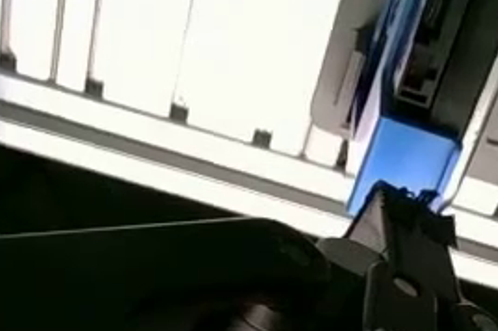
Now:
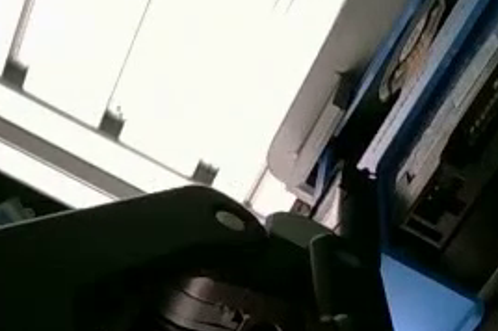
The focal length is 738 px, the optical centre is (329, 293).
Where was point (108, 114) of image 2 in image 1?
[174, 105]
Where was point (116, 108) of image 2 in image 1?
[179, 99]
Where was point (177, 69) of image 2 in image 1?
[223, 54]
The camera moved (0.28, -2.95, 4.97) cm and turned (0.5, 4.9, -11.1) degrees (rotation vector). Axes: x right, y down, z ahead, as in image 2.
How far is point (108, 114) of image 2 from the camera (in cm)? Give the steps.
In image 1: (174, 105)
Lens distortion: small
Without the rotation = (174, 105) rotated by (-0.5, -4.9, 11.1) degrees = (147, 75)
Parallax in x = 147 - 108 = 39 px
Pixels from centre = 147 - 329 = -182 px
Depth = (focal length * move right - pixels from centre * move ahead) / parallax = (738 * 0.28 - (-182) * 4.97) / 39 = (206.64 - (-904.54)) / 39 = 1111.18 / 39 = 28.5 cm
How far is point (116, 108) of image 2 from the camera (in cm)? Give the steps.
In image 1: (179, 99)
Lens distortion: small
Without the rotation = (179, 99) rotated by (-0.5, -4.9, 11.1) degrees = (153, 70)
Parallax in y = 70 - 108 = -38 px
Pixels from centre = 70 - 293 = -223 px
Depth = (focal length * move down - pixels from centre * move ahead) / parallax = (738 * (-2.95) - (-223) * 4.97) / (-38) = (-2177.1 - (-1108.31)) / (-38) = -1068.79 / (-38) = 28.1 cm
